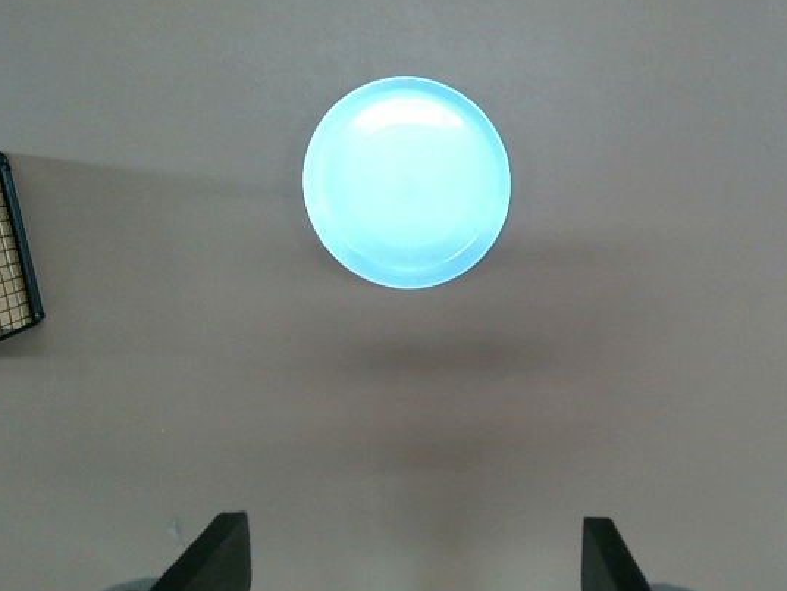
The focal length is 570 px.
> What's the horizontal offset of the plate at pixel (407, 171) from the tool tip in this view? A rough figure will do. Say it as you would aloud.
three centimetres left
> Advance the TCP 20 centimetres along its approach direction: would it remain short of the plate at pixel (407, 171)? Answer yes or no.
yes
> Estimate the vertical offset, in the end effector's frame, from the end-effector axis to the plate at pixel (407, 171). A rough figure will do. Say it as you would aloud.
sixteen centimetres up
